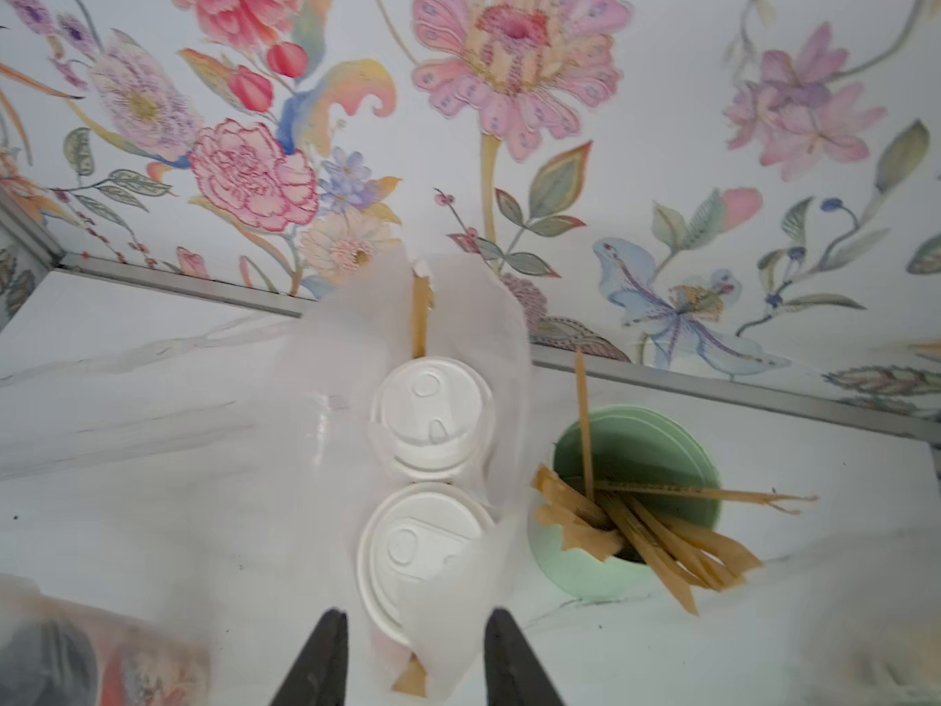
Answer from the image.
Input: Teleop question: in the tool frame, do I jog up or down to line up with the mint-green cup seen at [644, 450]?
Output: It's down in the gripper's frame.
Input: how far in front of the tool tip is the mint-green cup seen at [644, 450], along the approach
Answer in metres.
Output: The mint-green cup seen at [644, 450]: 0.221 m.
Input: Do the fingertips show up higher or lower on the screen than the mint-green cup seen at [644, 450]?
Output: In the camera image, the fingertips appear lower than the mint-green cup seen at [644, 450].
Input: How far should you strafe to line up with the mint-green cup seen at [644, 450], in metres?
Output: Something like 0.170 m right.
